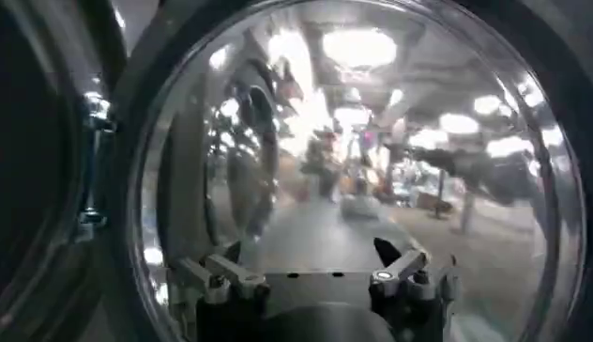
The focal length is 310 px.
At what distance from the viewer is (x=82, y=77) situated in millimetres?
344

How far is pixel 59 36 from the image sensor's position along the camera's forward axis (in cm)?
31.9

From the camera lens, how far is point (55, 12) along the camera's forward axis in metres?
0.31

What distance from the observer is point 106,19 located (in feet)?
1.13

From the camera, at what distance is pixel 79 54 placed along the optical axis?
1.102 feet

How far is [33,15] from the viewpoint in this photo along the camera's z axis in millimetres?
298

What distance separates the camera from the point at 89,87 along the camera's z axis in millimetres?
351

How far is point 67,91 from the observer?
338mm

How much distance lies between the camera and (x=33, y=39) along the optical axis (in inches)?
12.07

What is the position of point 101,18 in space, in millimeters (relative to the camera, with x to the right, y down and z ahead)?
(-214, -168, 340)

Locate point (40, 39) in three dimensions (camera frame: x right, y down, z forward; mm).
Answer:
(-255, -131, 310)
